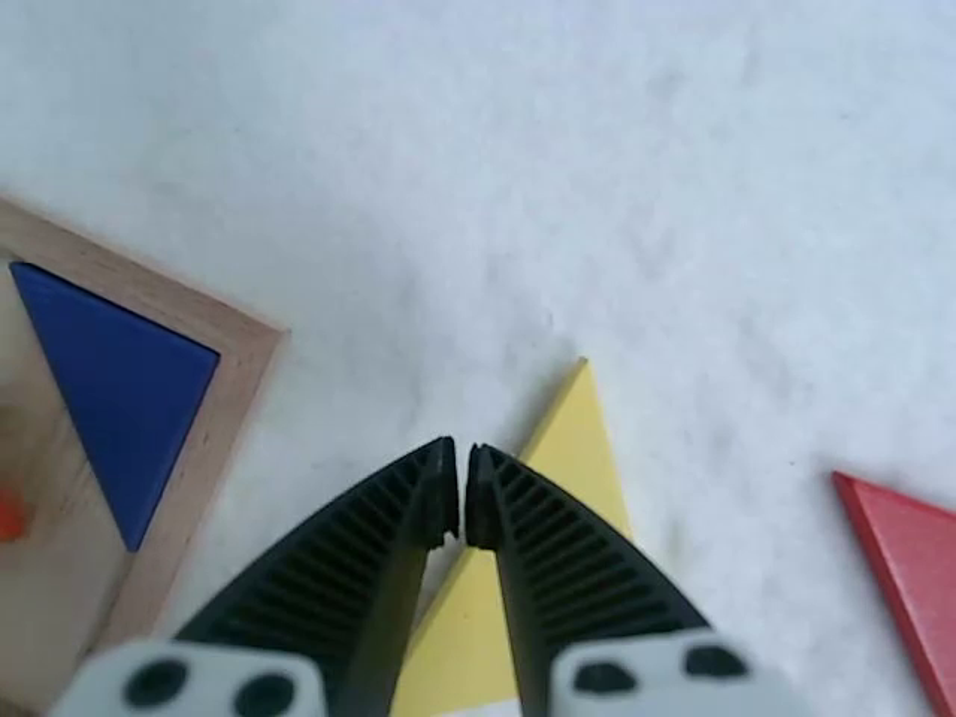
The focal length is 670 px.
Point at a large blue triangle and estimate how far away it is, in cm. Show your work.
Location: (130, 377)
Endpoints: (69, 408), (211, 349)
Size in pixels = √((211 - 69)² + (408 - 349)²) = 154 px
Physical size ≈ 3.5 cm
Distance = focal length · physical size / size in pixels = 670 · 3.5 / 154 = 15.2 cm
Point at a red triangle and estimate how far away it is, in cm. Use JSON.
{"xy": [907, 537], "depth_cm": 14.1}
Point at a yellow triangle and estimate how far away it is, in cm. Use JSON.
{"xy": [456, 668], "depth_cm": 14.9}
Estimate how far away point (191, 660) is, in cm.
7.4
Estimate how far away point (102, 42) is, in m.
0.142
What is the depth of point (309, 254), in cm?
14.6
